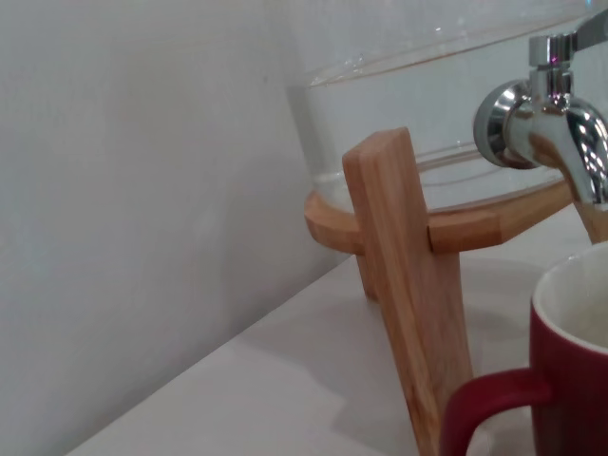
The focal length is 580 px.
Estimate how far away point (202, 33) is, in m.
0.380
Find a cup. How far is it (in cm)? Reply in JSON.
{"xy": [570, 361], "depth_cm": 16.4}
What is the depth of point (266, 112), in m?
0.426
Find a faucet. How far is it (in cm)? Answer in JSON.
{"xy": [552, 114], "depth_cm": 19.2}
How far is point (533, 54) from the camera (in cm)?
19.2
